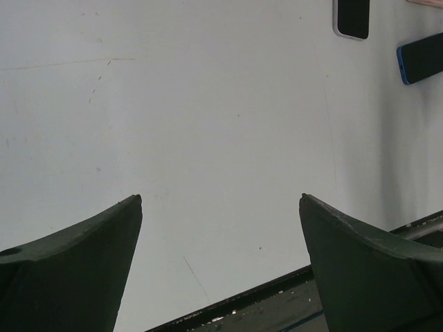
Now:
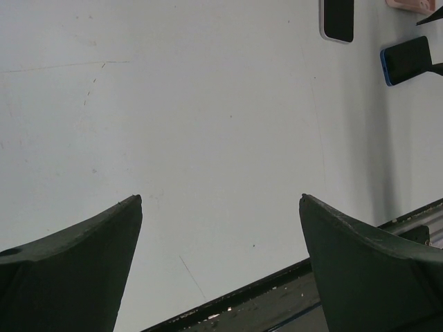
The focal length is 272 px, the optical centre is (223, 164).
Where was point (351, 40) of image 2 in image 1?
[366, 37]
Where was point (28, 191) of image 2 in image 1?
[32, 189]
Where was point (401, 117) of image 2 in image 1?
[418, 118]
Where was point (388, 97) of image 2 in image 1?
[405, 97]
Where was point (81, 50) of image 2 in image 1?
[87, 47]
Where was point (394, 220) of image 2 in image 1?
[408, 225]
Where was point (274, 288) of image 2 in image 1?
[280, 292]
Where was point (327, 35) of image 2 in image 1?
[341, 32]
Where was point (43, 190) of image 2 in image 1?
[48, 188]
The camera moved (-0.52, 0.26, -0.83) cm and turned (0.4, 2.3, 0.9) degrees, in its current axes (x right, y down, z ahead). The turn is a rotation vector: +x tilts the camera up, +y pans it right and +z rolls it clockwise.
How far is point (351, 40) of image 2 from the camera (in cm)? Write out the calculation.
Match in image 1: (366, 37)
Lens distortion: small
Corrected for the turn = (366, 37) rotated by (-0.4, -2.3, -0.9) degrees = (350, 40)
Shift in x = 350 - 351 = -1 px, too small to triangulate
Depth by eye ≈ 45.4 cm
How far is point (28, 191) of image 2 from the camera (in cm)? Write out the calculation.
Match in image 1: (32, 189)
Lens distortion: small
Corrected for the turn = (32, 189) rotated by (-0.4, -2.3, -0.9) degrees = (16, 195)
Shift in x = 16 - 28 = -12 px
Pixels from centre = 16 - 223 = -207 px
Depth = (focal length · move right - pixels from centre · move ahead) / shift = (272 · (-0.52) - (-207) · (-0.83)) / (-12) = (-141.44 - 171.81) / (-12) = -313.25 / (-12) = 26.1 cm
